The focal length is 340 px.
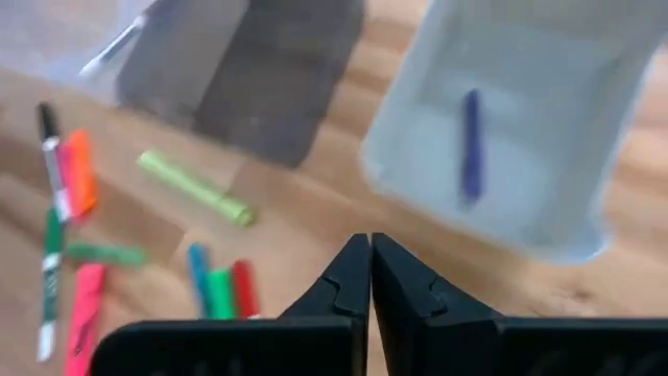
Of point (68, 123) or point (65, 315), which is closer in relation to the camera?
point (65, 315)

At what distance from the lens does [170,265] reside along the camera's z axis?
298 mm

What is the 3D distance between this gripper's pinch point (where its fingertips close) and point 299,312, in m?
0.05

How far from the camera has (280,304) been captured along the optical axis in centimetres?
27.4

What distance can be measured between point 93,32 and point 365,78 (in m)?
0.32

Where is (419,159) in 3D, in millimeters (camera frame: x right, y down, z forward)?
(63, -24, 274)

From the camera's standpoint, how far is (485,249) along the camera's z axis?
254 millimetres

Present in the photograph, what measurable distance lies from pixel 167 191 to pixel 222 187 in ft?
0.19

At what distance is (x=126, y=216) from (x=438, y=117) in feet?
0.98

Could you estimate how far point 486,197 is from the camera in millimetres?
258

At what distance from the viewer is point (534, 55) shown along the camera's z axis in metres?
0.27

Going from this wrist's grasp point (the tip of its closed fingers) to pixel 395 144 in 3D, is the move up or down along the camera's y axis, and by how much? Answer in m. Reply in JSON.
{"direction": "up", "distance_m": 0.052}

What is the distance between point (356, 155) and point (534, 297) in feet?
0.56

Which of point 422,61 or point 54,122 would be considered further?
point 54,122

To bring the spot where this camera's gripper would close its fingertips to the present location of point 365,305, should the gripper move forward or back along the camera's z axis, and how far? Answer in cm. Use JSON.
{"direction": "back", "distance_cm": 4.7}

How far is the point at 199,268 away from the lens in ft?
0.95

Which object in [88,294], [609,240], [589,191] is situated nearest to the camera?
[589,191]

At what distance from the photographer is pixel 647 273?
231mm

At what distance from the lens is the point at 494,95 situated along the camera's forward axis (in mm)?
273

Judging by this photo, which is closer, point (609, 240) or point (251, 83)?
point (609, 240)

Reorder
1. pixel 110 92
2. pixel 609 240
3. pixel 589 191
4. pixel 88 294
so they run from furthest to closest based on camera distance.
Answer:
pixel 110 92 > pixel 88 294 > pixel 609 240 > pixel 589 191

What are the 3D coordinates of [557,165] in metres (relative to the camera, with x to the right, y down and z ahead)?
(0.164, -0.017, 0.253)

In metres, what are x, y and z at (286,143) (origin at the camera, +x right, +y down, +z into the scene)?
(-0.048, -0.040, 0.300)

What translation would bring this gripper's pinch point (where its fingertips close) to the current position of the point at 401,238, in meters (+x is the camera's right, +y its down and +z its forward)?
(0.037, 0.021, 0.158)

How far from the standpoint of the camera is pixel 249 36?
331mm

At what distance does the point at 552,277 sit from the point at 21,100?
0.55 m

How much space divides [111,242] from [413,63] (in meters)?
0.31
